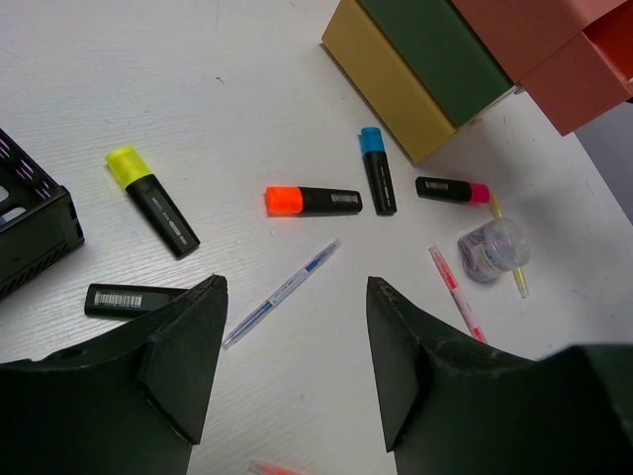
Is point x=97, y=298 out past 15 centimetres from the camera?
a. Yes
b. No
a.
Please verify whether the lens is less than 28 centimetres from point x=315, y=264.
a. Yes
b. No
b.
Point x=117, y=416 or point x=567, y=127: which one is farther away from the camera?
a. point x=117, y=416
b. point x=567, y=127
b.
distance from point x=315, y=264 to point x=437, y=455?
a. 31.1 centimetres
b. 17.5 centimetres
a.
